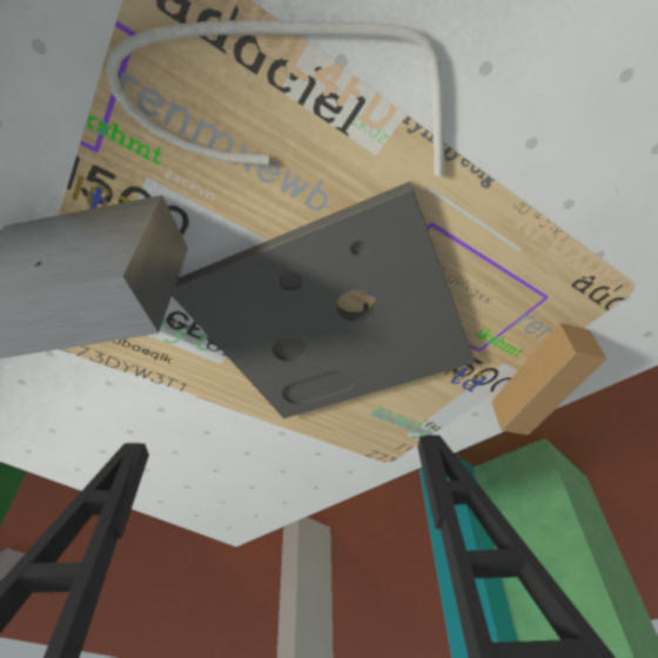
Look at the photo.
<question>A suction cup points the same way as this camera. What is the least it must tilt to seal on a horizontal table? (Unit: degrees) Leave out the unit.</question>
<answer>44</answer>
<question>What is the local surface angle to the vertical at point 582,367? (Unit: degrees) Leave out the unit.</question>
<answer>90</answer>
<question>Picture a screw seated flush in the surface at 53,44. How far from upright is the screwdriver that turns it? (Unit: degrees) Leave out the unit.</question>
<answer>0</answer>
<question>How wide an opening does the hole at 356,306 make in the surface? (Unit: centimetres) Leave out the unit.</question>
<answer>3.3</answer>
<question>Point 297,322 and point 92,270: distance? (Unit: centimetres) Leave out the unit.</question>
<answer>16.3</answer>
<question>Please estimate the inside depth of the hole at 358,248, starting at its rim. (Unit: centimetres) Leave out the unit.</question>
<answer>0.3</answer>
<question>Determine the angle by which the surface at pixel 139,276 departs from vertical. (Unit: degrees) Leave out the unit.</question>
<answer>0</answer>
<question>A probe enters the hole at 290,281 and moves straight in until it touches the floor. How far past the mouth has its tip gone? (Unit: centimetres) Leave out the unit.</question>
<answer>0.4</answer>
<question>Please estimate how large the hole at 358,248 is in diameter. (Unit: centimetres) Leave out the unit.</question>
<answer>1.2</answer>
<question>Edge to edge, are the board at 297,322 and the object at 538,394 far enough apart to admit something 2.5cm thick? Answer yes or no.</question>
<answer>yes</answer>
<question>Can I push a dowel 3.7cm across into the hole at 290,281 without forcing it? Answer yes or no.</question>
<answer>no</answer>
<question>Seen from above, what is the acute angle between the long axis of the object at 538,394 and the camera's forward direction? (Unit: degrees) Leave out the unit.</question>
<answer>18</answer>
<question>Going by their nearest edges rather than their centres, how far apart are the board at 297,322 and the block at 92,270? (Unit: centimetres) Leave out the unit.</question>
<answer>1.8</answer>
